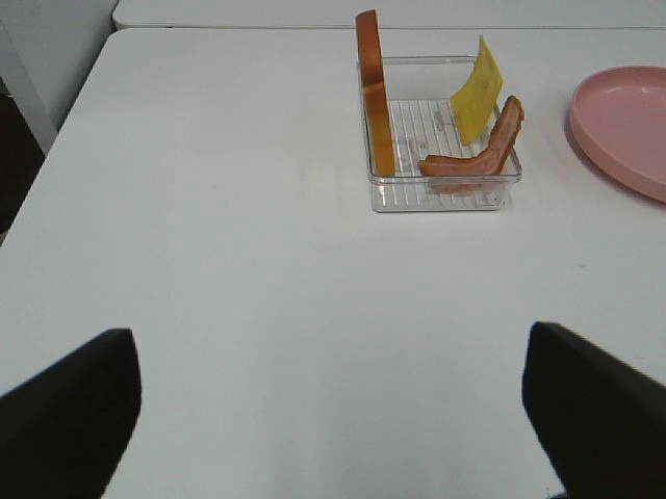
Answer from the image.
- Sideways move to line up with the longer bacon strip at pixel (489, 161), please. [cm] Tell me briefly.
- Something like 15.7 centimeters to the right.
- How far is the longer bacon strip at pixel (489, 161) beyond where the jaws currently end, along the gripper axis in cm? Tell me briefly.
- 37.9 centimeters.
